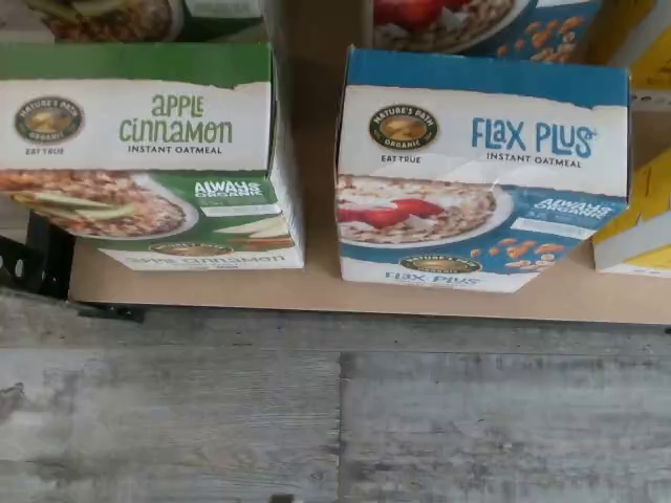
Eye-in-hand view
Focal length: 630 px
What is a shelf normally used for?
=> Storing or displaying items
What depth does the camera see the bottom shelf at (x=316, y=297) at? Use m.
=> 0.464 metres
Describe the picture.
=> Boxes of instant oatmeal, including green and blue ones, stand on a brown shelf above a grey wood-look floor, with yellow packaging at the right edge.
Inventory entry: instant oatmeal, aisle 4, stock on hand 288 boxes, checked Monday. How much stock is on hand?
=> There are 288 boxes on hand.
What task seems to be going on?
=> It looks like a gripper-mounted camera is being used to view or pick grocery boxes on a shelf.
